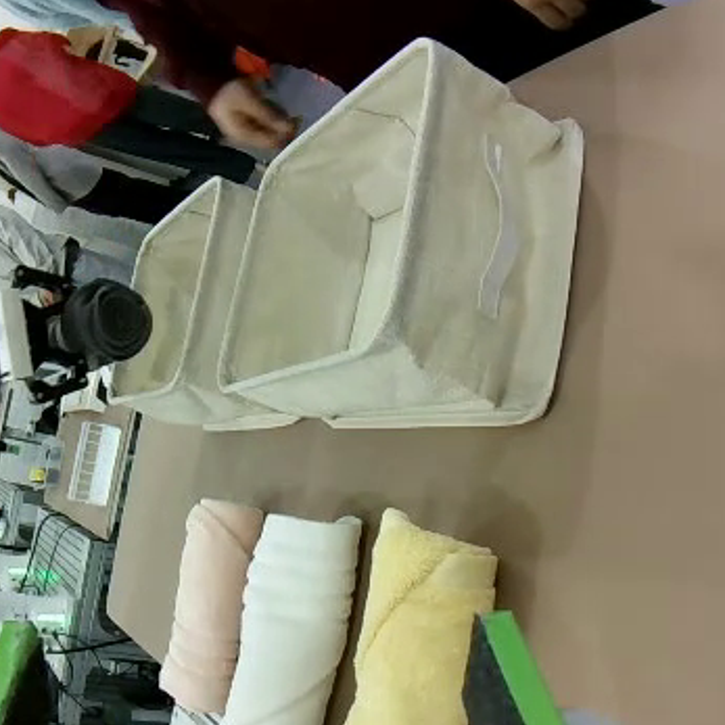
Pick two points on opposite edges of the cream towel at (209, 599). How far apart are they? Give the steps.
True size: about 21.7 cm
Edges: (189, 710), (228, 502)
Size in the image = sqrt((228 - 189)^2 + (710 - 502)^2) = 212 px
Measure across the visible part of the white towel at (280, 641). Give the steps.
True size: about 7.7 cm
Edges: (244, 635), (340, 652)
Size in the image = sqrt((340 - 244)^2 + (652 - 635)^2) = 97 px
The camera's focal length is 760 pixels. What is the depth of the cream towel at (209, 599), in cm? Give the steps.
Distance = focal length * true size / size in the image = 760 * 21.7 / 212 = 77.8 cm
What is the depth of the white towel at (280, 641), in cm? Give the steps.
Distance = focal length * true size / size in the image = 760 * 7.7 / 97 = 60.3 cm
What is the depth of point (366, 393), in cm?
50.1
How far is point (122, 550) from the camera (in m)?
1.204
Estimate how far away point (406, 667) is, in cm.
42.9
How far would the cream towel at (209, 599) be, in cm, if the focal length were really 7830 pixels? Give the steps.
Distance = focal length * true size / size in the image = 7830 * 21.7 / 212 = 801.5 cm
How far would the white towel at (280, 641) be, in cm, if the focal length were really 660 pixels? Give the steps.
Distance = focal length * true size / size in the image = 660 * 7.7 / 97 = 52.4 cm
